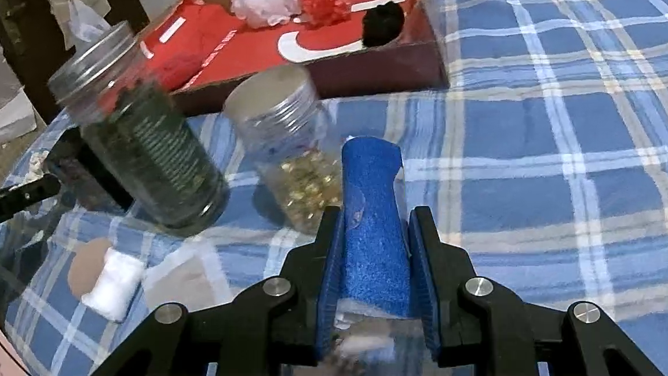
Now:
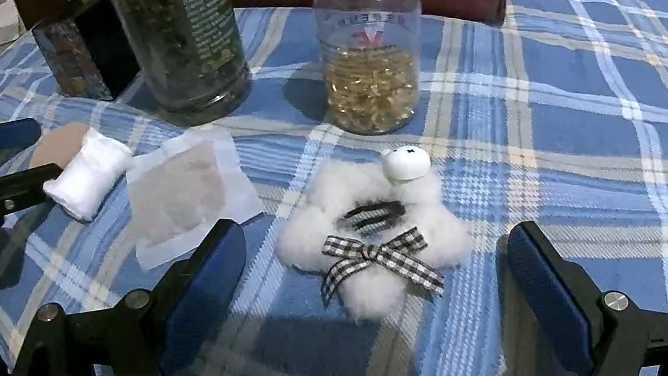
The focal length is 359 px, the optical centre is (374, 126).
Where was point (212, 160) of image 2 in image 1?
[202, 270]
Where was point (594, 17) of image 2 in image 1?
[549, 50]
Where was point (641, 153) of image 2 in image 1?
[575, 217]
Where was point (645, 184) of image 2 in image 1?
[577, 250]
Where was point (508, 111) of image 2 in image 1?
[440, 196]
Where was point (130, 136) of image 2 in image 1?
[141, 249]
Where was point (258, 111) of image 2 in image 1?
[234, 220]
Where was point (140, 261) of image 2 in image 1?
hidden
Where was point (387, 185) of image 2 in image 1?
hidden
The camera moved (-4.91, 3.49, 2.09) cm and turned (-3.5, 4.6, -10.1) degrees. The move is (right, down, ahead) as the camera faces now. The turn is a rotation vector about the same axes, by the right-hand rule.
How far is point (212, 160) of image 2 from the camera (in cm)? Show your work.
Match in image 1: (202, 270)
Lens distortion: too large to triangulate
Estimated depth ≈ 14.2 cm
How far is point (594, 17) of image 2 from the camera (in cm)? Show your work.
Match in image 1: (549, 50)
Lens distortion: too large to triangulate
Estimated depth ≈ 23.4 cm
